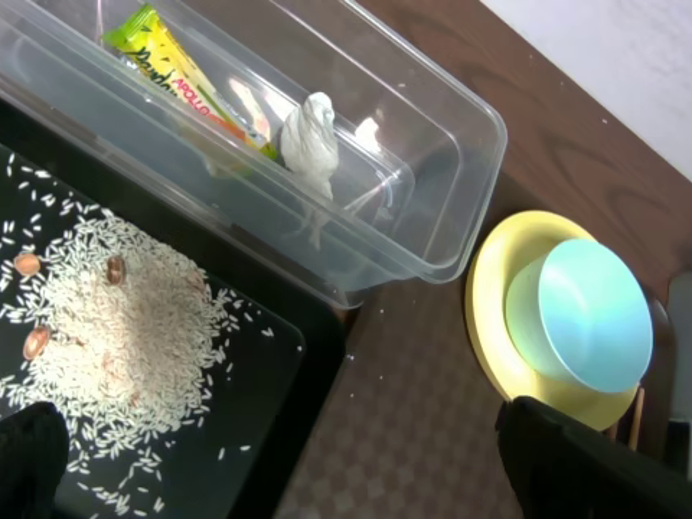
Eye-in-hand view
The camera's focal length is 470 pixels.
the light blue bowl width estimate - 11.4 centimetres.
